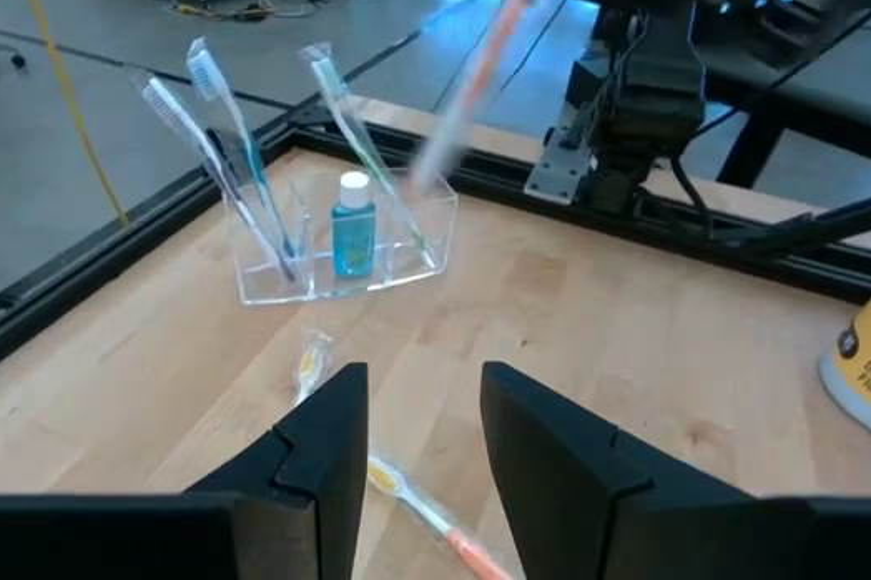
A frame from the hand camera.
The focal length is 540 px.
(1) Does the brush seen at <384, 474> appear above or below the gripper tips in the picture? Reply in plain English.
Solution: The brush seen at <384, 474> appears below the gripper tips in the picture.
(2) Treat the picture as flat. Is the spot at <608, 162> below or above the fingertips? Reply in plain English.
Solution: In the picture, the spot at <608, 162> is above the fingertips.
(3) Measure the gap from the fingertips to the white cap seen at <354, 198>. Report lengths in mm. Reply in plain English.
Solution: Straight-line range from the fingertips to the white cap seen at <354, 198>: 319 millimetres.
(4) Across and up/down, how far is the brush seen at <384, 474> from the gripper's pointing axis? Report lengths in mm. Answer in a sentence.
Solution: It's 3 millimetres to the left and 162 millimetres down in the gripper's frame.
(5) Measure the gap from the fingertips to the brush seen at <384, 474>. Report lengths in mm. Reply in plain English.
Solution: Straight-line range from the fingertips to the brush seen at <384, 474>: 235 millimetres.
